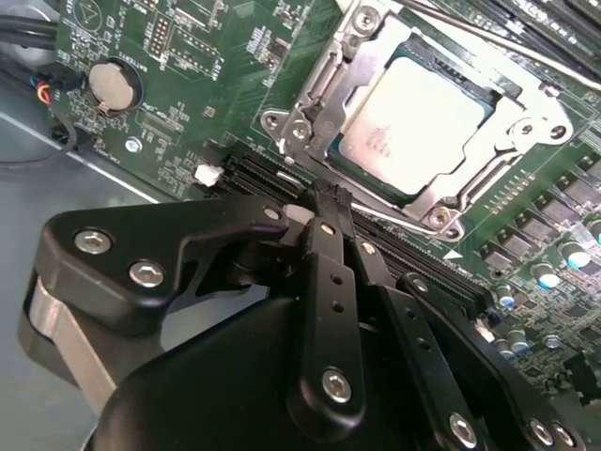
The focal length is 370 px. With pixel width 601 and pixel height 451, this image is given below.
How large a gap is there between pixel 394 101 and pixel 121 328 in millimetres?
115

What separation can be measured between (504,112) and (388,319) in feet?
0.298

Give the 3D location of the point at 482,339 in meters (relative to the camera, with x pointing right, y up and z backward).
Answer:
(0.051, -0.032, -0.102)

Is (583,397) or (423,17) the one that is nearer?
(423,17)

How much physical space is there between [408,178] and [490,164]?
31mm

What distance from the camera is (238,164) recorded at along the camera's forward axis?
0.160 m

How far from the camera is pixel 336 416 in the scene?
0.191 feet

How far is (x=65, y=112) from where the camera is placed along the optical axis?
0.161 m

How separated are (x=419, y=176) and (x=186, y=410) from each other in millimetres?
124

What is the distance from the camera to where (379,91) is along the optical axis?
0.135 meters

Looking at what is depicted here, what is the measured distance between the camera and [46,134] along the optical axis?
0.578ft

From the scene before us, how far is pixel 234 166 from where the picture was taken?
0.155 meters

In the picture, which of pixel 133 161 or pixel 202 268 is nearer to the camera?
pixel 202 268

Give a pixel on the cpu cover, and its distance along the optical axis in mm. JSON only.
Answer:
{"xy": [526, 116], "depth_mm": 133}

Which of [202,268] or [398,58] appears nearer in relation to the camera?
[202,268]

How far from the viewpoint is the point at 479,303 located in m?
0.177

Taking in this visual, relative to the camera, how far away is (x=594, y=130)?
0.134 metres

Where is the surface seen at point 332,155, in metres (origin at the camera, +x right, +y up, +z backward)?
(0.014, 0.028, -0.154)
